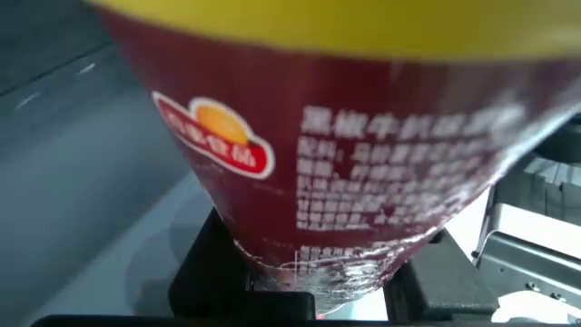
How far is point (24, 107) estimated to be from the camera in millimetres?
264

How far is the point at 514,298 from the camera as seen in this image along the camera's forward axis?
0.325 m

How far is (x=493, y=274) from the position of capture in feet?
1.173

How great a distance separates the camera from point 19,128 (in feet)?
0.871
